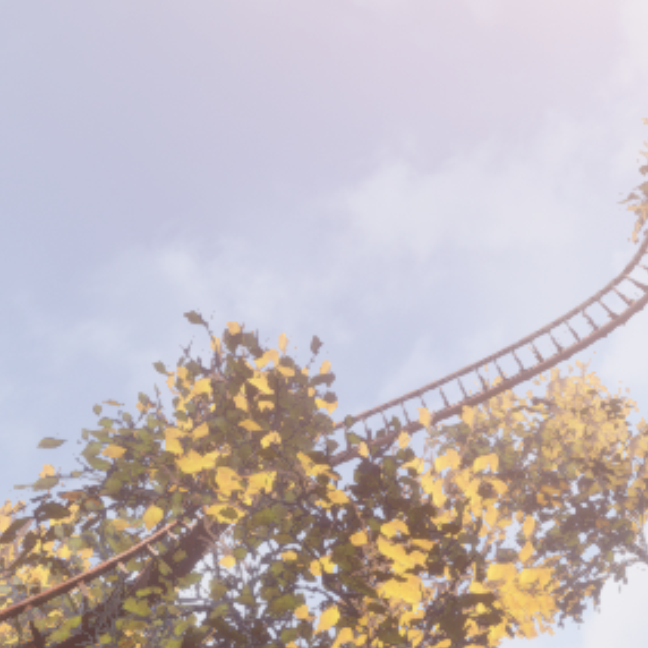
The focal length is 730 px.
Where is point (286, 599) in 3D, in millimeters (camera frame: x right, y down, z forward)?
(-644, 5987, 17351)

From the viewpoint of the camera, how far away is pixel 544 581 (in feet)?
72.3

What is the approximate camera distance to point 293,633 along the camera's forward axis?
18.0 m

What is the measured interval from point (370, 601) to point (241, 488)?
6504 mm

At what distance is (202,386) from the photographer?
24.1 m

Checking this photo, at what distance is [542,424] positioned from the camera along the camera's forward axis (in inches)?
1188

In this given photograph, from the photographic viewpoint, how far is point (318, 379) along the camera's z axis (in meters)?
29.0

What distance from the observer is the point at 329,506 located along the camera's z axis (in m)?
18.9

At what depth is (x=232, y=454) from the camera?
2320cm

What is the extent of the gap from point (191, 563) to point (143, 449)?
3544 mm

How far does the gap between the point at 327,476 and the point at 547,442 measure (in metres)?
14.0

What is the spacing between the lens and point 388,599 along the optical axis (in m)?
18.5

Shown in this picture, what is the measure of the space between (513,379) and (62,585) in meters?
19.0

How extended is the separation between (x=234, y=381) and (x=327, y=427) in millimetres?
4243

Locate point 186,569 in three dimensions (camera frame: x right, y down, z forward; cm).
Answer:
(-353, 657, 2173)

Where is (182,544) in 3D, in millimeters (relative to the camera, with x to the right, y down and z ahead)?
(-3638, 5856, 21558)

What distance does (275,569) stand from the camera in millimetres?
17705
